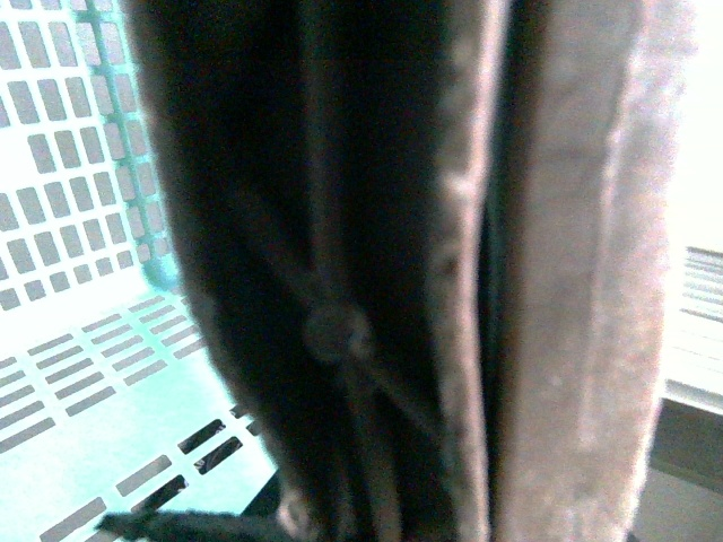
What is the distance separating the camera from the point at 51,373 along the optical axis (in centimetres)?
24.9

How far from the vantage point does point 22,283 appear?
258 millimetres

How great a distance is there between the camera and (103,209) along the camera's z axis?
10.68 inches

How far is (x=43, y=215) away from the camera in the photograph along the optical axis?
9.88 inches

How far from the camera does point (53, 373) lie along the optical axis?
24.9cm
